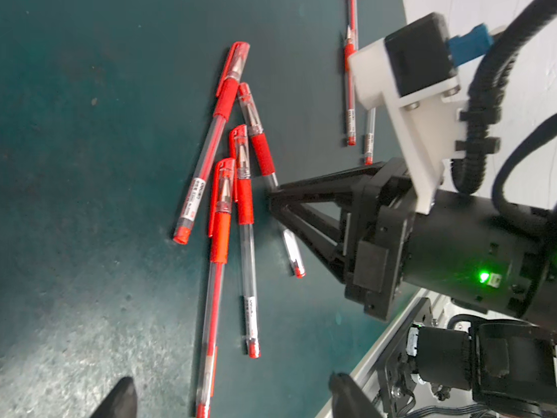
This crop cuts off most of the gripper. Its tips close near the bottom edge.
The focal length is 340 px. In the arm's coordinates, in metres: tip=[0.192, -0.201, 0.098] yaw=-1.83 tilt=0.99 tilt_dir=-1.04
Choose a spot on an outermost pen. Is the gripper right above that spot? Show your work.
Outermost pen: at (236, 60)
Where the gripper would land: (93, 349)
Error right in the image: about 0.085 m
Error up in the image: about 0.167 m
Image right, in the arm's axes = (cos(yaw), sin(yaw)) = (cos(-1.83), sin(-1.83)) = (-0.256, -0.967)
Image up, in the arm's axes = (-sin(yaw), cos(yaw)) = (0.967, -0.256)
Move = error right * image right + error up * image up = 0.085 * (-0.256, -0.967) + 0.167 * (0.967, -0.256) = (0.140, -0.125) m
New position = tip + move = (0.192, -0.201) + (0.140, -0.125) = (0.332, -0.326) m
Length of the move = sqrt(0.140^2 + (-0.125)^2) = 0.188 m
Lined up (within 0.02 m)? 0.188 >= 0.02, so no
